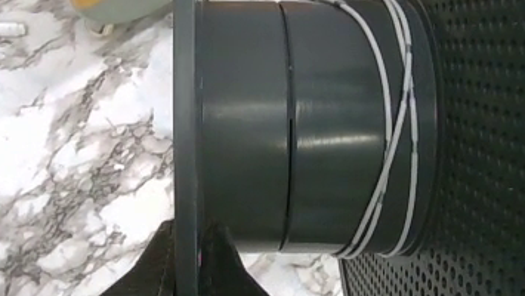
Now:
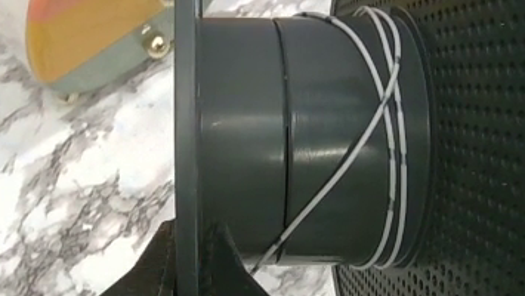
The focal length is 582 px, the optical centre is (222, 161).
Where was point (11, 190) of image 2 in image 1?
[40, 125]
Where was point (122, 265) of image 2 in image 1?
[154, 208]
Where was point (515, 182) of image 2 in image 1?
moved
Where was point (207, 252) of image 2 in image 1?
on the gripper
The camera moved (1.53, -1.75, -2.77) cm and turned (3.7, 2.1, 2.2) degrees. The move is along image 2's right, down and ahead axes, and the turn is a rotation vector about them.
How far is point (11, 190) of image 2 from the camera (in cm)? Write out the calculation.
Match in image 1: (40, 125)
Lens distortion: small
Without the rotation = (40, 125) rotated by (-3.7, -2.1, -2.2) degrees = (16, 170)
Disparity in y = 170 - 190 = -20 px
Pixels from centre = 170 - 161 = 9 px
Depth = (focal length * move down - pixels from centre * move ahead) / disparity = (582 * (-1.75) - 9 * (-2.77)) / (-20) = (-1018.5 - (-24.93)) / (-20) = -993.57 / (-20) = 49.7 cm
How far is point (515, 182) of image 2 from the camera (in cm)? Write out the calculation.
Match in image 1: it moved, so can't triangulate
Estimated depth ≈ 12.6 cm
